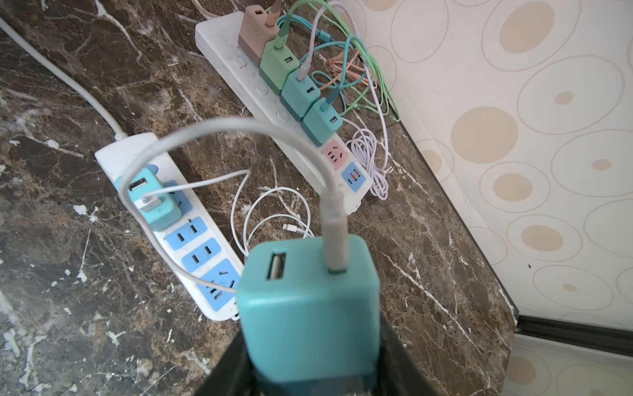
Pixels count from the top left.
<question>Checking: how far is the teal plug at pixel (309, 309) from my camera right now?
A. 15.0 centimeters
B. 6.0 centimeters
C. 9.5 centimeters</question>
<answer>B.</answer>
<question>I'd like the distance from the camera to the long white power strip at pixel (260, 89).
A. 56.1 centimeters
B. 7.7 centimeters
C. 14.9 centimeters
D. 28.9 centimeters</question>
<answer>D.</answer>
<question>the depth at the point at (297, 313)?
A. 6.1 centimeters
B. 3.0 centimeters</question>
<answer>A.</answer>
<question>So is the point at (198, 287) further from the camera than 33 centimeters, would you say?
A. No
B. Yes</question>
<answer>A.</answer>
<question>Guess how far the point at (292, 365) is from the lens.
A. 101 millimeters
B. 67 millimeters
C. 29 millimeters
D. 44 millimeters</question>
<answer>B.</answer>
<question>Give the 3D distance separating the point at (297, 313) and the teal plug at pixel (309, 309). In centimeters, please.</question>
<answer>0.3 centimeters</answer>
